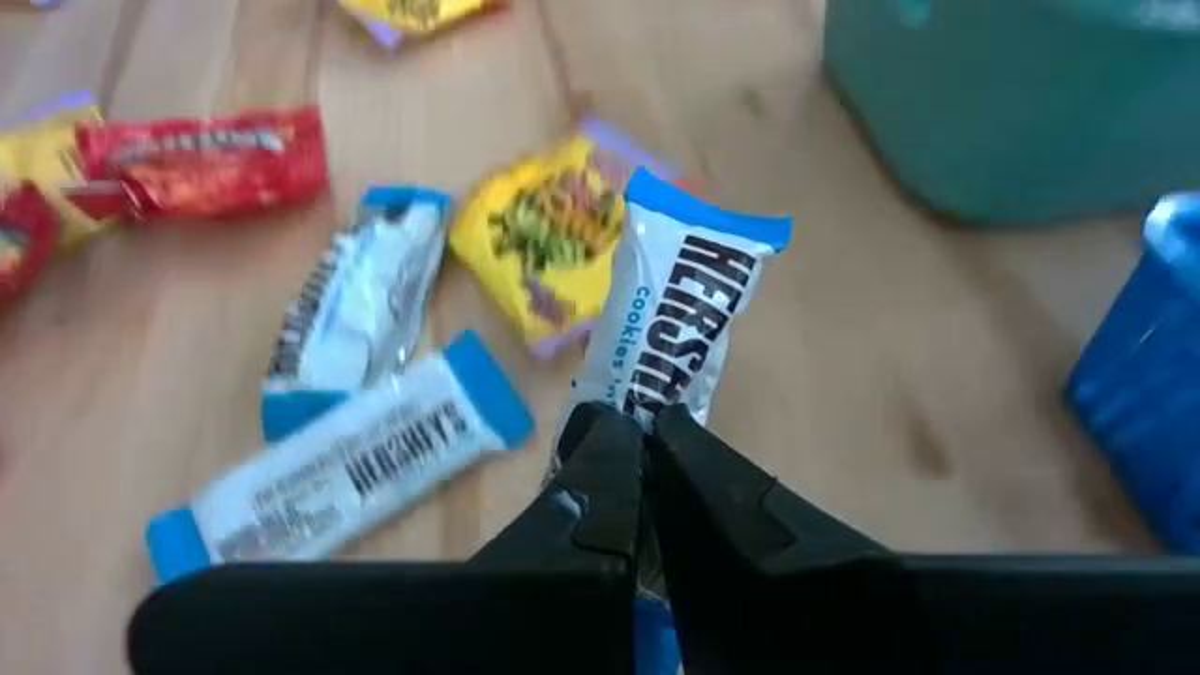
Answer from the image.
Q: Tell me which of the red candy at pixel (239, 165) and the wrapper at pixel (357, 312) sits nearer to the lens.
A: Closer: the wrapper
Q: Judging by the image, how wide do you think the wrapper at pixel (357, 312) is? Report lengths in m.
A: Probably around 0.034 metres.
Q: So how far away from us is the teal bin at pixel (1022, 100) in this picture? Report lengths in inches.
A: About 5.9 inches from the camera.
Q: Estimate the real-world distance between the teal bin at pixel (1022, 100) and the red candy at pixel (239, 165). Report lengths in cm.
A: Close to 23.6 centimetres.
